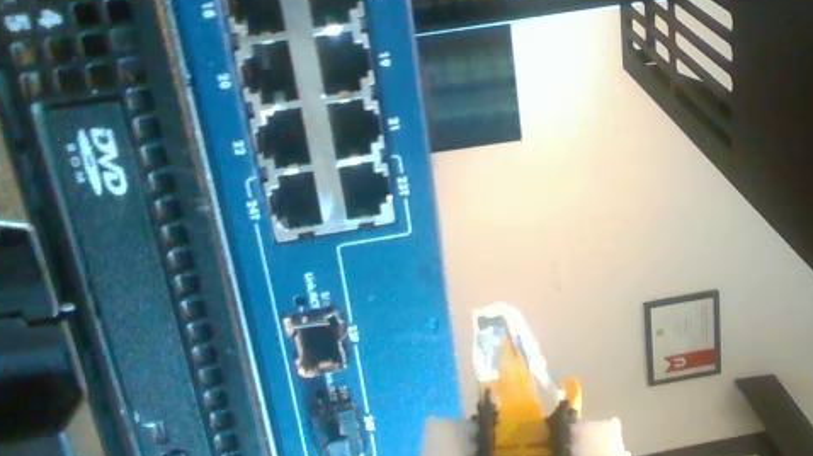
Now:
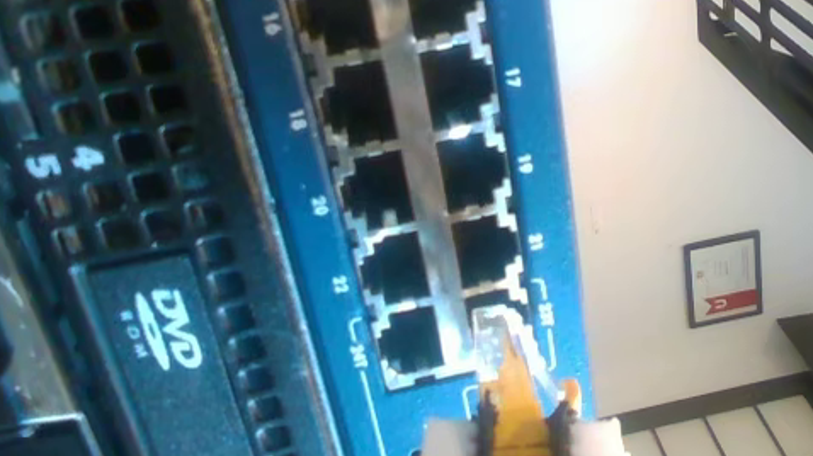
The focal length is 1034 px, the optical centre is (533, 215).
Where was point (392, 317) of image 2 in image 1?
[280, 179]
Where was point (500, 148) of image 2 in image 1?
[365, 45]
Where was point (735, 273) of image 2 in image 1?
[695, 332]
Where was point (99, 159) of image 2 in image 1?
[58, 20]
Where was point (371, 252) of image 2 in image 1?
[264, 123]
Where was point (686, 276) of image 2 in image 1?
[646, 333]
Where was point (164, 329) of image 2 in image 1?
[98, 160]
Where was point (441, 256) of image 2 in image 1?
[319, 130]
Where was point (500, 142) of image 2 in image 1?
[365, 40]
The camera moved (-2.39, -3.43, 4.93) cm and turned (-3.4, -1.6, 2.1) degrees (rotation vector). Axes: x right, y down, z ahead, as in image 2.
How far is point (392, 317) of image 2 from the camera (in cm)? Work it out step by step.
Match in image 1: (280, 179)
Lens distortion: small
With the camera's turn undone = (280, 179) rotated by (3.4, 1.6, -2.1) degrees = (307, 127)
Parallax in y = 127 − 317 = -190 px
Pixels from centre = 127 − 215 = -88 px
Depth = (focal length × move down − pixels from centre × move ahead) / parallax = (1034 × (-3.43) − (-88) × 4.93) / (-190) = (-3546.62 − (-433.84)) / (-190) = -3112.78 / (-190) = 16.4 cm
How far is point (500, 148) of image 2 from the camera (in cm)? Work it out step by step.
Match in image 1: (365, 45)
Lens distortion: small
With the camera's turn undone = (365, 45) rotated by (3.4, 1.6, -2.1) degrees = (385, -12)
Parallax in y = -12 − 148 = -160 px
Pixels from centre = -12 − 215 = -227 px
Depth = (focal length × move down − pixels from centre × move ahead) / parallax = (1034 × (-3.43) − (-227) × 4.93) / (-160) = (-3546.62 − (-1119.11)) / (-160) = -2427.51 / (-160) = 15.2 cm
